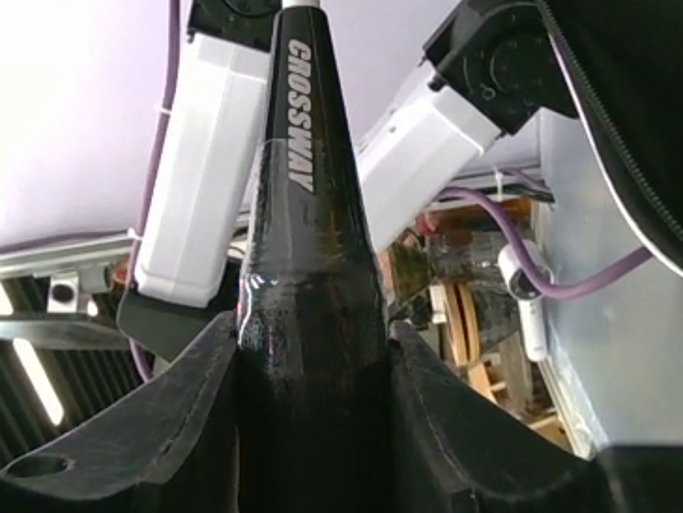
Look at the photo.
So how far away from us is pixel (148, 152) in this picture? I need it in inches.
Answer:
It's roughly 32.0 inches from the lens.
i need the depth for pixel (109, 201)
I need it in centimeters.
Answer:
Around 84.4 centimeters.
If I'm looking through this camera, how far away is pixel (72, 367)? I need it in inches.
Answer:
About 173.7 inches from the camera.
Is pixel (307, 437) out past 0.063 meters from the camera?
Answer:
yes
